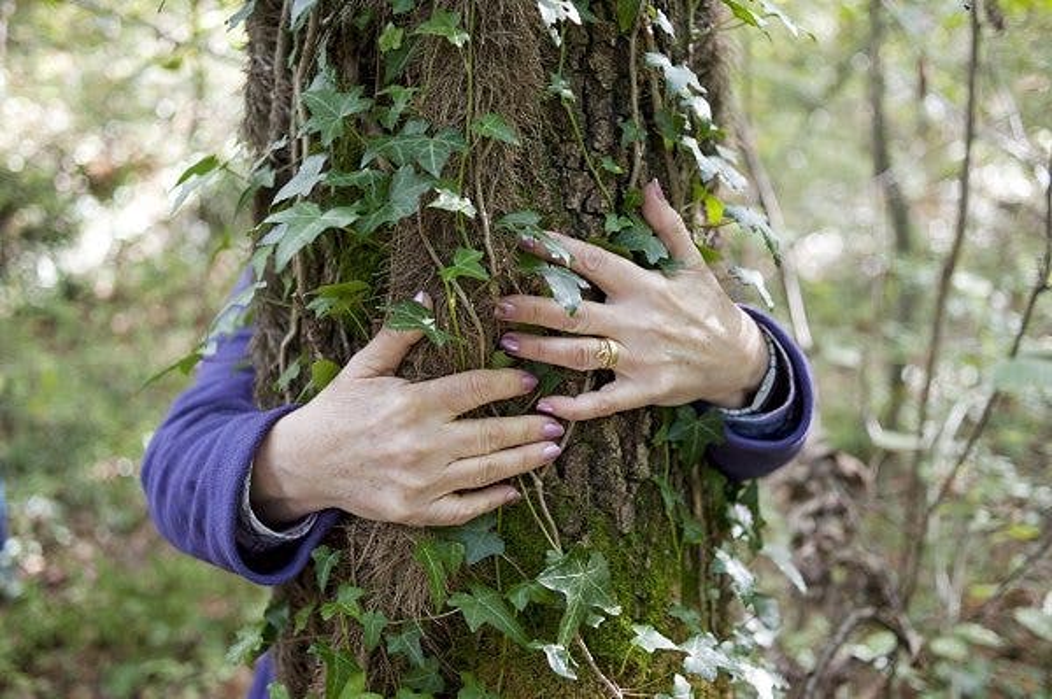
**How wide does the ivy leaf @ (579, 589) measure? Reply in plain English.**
roughly 2.5 in

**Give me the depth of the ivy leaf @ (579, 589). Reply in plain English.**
34.9 in, roughly.

